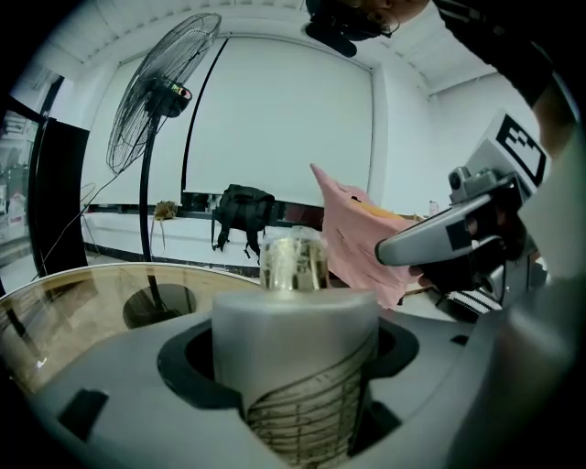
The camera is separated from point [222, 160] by 101 cm.
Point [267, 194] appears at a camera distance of 97 cm.
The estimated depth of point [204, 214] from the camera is 116 cm.
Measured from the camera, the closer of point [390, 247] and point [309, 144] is point [390, 247].
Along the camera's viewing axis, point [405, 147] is 101 cm out.
